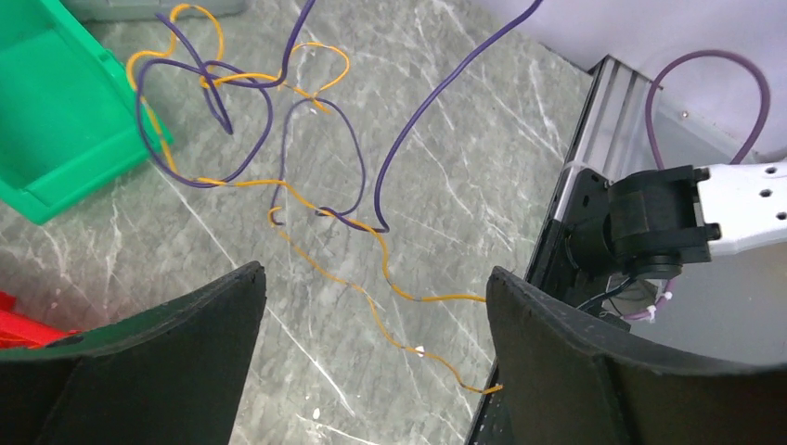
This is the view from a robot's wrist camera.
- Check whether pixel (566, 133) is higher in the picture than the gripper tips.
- Yes.
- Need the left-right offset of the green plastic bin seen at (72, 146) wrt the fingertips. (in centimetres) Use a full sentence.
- The side-to-side move that centers the gripper on the green plastic bin seen at (72, 146) is 27.8 cm to the left.
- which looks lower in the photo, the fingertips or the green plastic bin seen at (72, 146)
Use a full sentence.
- In the photo, the fingertips appear lower than the green plastic bin seen at (72, 146).
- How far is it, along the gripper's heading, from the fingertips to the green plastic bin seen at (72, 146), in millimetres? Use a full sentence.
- Projected onto the approach axis, the distance from the fingertips to the green plastic bin seen at (72, 146) comes to 192 mm.
